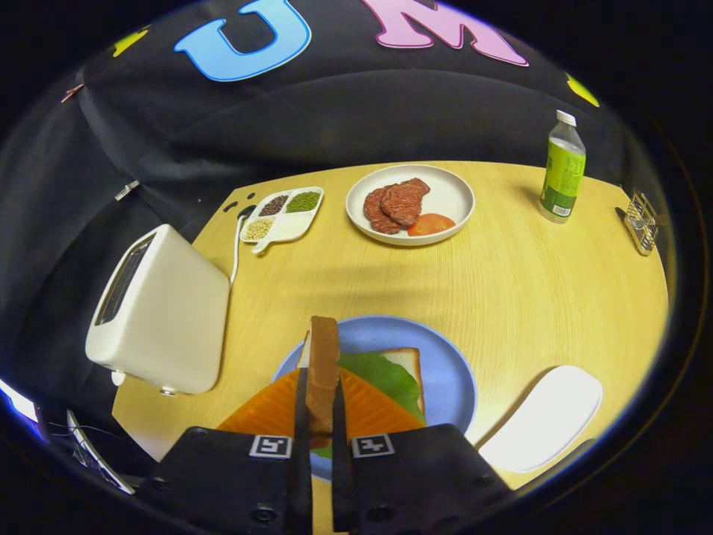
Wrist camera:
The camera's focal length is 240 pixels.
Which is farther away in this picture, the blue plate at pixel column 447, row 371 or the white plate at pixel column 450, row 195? white plate
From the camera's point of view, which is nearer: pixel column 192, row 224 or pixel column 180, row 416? pixel column 180, row 416
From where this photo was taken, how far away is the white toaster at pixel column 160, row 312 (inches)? 7.4
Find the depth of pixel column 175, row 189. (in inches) 25.5
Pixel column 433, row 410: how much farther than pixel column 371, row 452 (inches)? 4.9
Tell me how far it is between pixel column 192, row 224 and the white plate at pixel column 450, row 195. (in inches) 34.3
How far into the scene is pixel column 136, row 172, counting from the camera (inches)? 20.7
